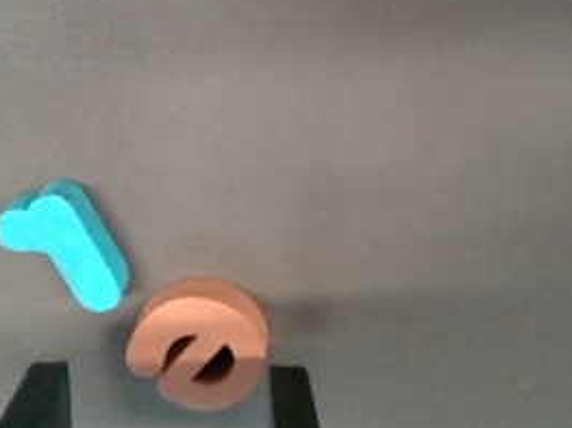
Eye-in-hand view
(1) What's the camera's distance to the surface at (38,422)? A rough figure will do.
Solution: That's 0.14m.
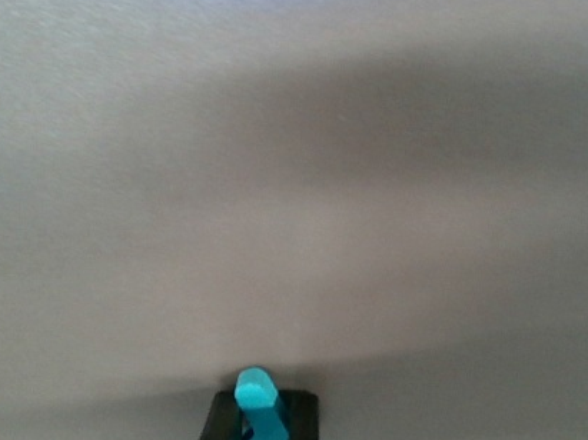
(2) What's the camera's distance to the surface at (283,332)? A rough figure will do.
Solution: That's 0.15m.
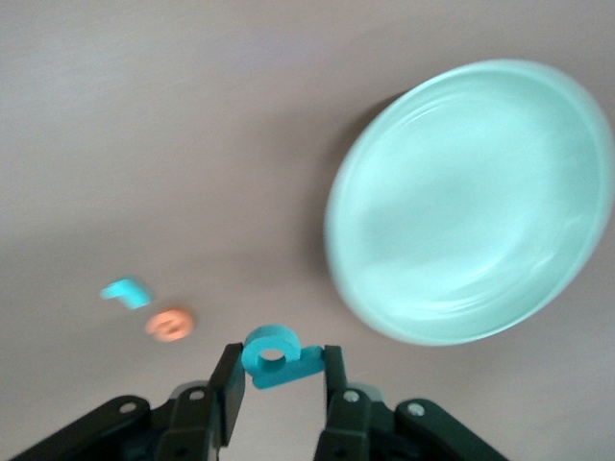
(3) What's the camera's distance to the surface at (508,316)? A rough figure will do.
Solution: That's 0.29m.
